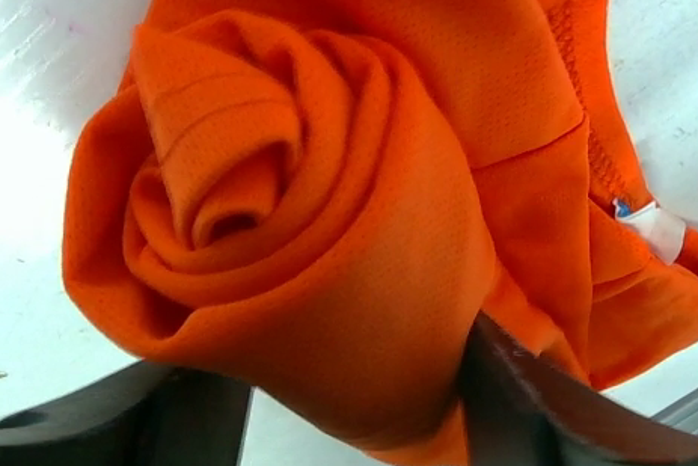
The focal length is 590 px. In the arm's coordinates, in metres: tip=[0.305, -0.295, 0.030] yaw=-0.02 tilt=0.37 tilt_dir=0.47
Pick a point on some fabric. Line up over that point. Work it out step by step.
Fabric: at (358, 147)
Where the gripper would land: (357, 315)
Gap right in the picture ≈ -0.004 m
Gap up in the picture ≈ 0.060 m
Picture right, in the arm's axes = (cos(yaw), sin(yaw)) = (cos(-0.02), sin(-0.02)) = (1.000, -0.020)
Picture up, in the arm's axes = (-sin(yaw), cos(yaw)) = (0.020, 1.000)
Move = gap right × picture right + gap up × picture up = -0.004 × (1.000, -0.020) + 0.060 × (0.020, 1.000) = (-0.003, 0.060) m
Target = tip + move = (0.305, -0.295) + (-0.003, 0.060) = (0.302, -0.235) m
Distance to move = √((-0.003)² + 0.060²) = 0.060 m
Lined up already (within 0.02 m)? 0.060 ≥ 0.02, so no
